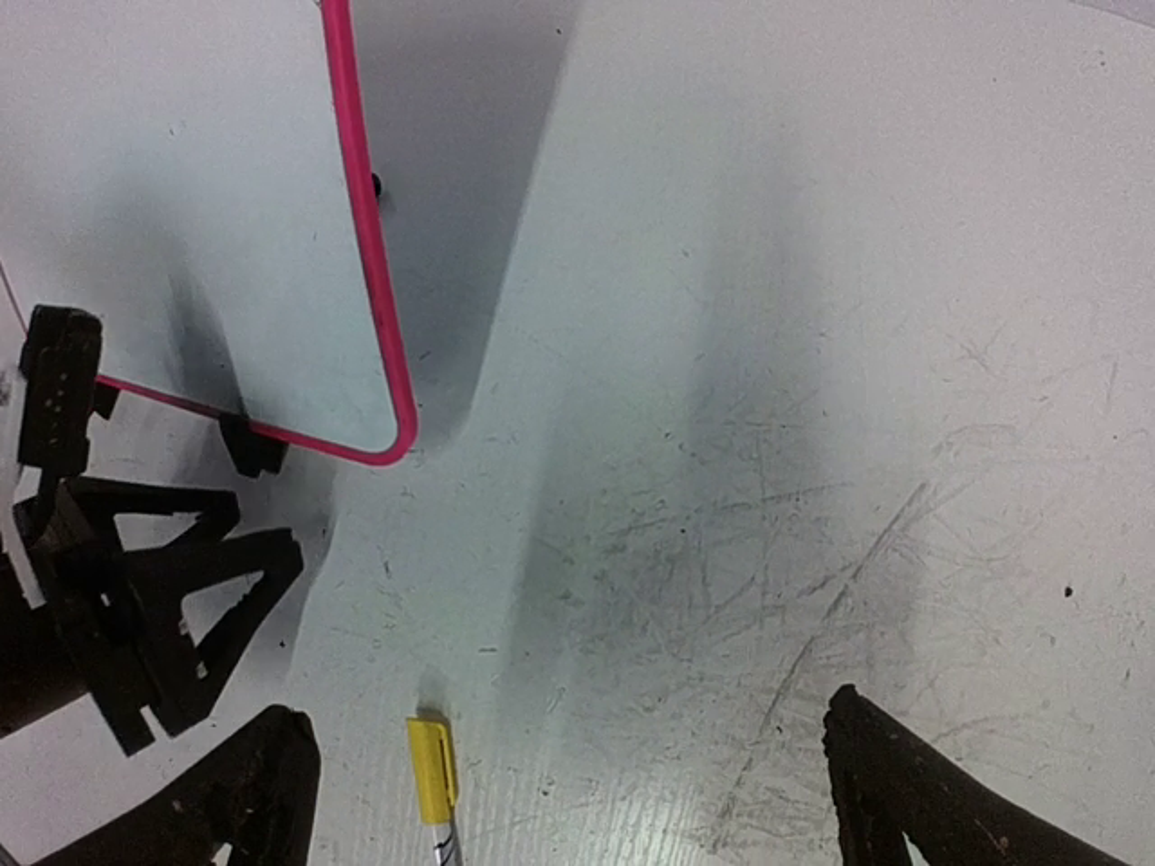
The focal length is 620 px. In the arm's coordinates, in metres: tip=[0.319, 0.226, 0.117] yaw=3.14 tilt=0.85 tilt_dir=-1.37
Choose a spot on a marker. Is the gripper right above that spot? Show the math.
Marker: pixel (430, 747)
Going straight down, the gripper lands at: (648, 698)
Offset right in the image ~ -0.080 m
Offset up in the image ~ -0.020 m
Image right, in the arm's axes = (cos(yaw), sin(yaw)) = (cos(3.14), sin(3.14)) = (-1.000, 0.002)
Image up, in the arm's axes = (-sin(yaw), cos(yaw)) = (-0.002, -1.000)
Move = offset right * image right + offset up * image up = -0.080 * (-1.000, 0.002) + (-0.020) * (-0.002, -1.000) = (0.080, 0.020) m
Goal = tip + move = (0.319, 0.226) + (0.080, 0.020) = (0.399, 0.246) m
Distance to move = sqrt(0.080**2 + 0.020**2) = 0.082 m
Lined up (within 0.02 m)? 0.082 >= 0.02, so no
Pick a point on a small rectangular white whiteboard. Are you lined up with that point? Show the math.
Small rectangular white whiteboard: pixel (186, 181)
Going straight down, the gripper lands at: (648, 698)
Offset right in the image ~ -0.125 m
Offset up in the image ~ 0.152 m
Image right, in the arm's axes = (cos(yaw), sin(yaw)) = (cos(3.14), sin(3.14)) = (-1.000, 0.002)
Image up, in the arm's axes = (-sin(yaw), cos(yaw)) = (-0.002, -1.000)
Move = offset right * image right + offset up * image up = -0.125 * (-1.000, 0.002) + 0.152 * (-0.002, -1.000) = (0.125, -0.152) m
Goal = tip + move = (0.319, 0.226) + (0.125, -0.152) = (0.444, 0.074) m
Distance to move = sqrt(0.125**2 + (-0.152)**2) = 0.197 m
Lined up (within 0.02 m)? 0.197 >= 0.02, so no
